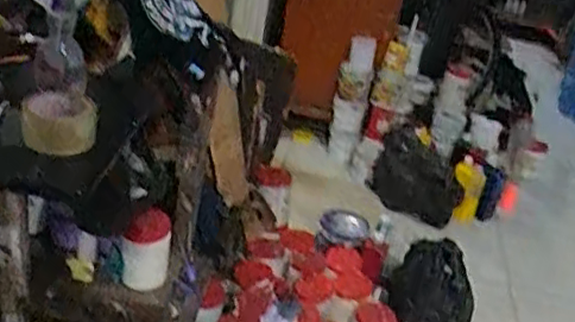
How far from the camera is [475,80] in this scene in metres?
2.713

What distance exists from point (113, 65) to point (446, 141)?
5.326 feet

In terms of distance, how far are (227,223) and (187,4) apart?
648 mm

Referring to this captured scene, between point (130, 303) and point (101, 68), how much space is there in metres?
0.523

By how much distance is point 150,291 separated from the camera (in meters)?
1.477

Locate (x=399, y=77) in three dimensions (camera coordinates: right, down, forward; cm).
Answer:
(38.8, -28.8, 234.7)

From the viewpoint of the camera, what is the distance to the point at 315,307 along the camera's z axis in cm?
165.8

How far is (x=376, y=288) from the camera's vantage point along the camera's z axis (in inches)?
69.81

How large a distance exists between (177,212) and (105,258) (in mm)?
185

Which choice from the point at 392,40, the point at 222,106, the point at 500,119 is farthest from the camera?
the point at 500,119

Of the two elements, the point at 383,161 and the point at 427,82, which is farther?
the point at 427,82

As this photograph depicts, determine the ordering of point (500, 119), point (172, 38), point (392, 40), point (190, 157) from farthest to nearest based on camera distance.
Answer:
point (500, 119) → point (392, 40) → point (190, 157) → point (172, 38)

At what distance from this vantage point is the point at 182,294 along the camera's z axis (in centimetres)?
151.2

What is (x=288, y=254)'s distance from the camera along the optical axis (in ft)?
5.969

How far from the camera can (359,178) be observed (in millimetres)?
2410

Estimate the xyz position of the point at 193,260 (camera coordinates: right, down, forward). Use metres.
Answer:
(-0.216, 0.228, 1.540)

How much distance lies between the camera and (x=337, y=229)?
1989mm

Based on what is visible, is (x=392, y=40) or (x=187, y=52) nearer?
(x=187, y=52)

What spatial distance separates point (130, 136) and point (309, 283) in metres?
0.674

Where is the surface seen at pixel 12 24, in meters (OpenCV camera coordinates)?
(-0.499, -0.248, 1.209)

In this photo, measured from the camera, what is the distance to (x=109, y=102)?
1.331 m

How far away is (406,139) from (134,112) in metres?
1.268

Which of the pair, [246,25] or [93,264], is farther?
[246,25]
